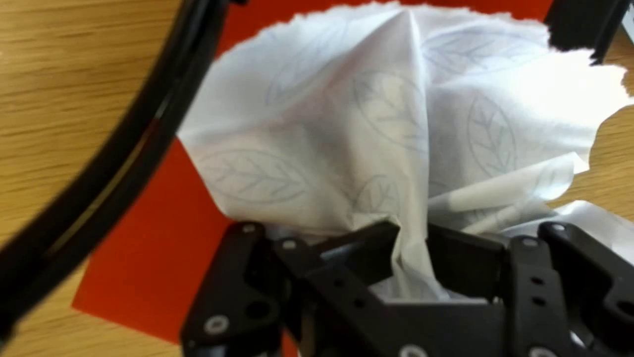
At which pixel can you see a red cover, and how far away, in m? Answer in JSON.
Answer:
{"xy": [158, 238], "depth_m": 0.137}

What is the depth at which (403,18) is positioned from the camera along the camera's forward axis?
5.33 inches

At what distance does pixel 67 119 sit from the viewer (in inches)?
6.72

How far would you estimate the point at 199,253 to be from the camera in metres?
0.140

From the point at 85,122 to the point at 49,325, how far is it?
0.102 m

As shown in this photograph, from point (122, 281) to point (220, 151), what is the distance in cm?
6.1

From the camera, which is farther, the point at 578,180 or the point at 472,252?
the point at 578,180

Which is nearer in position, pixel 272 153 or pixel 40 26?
pixel 272 153

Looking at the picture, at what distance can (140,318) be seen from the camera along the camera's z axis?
0.139 metres

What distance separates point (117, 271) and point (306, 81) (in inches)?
4.01

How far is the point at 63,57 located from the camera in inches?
6.61

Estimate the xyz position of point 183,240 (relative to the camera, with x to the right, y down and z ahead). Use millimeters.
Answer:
(-52, 23, 139)

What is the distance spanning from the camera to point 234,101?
0.139m

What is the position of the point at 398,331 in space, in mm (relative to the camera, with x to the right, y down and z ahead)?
(16, 31, 74)

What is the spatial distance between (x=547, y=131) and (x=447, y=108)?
0.132 feet

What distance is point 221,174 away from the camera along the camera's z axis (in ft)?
0.451

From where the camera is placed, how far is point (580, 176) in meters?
0.212

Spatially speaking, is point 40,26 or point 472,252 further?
point 40,26

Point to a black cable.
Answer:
[114,164]
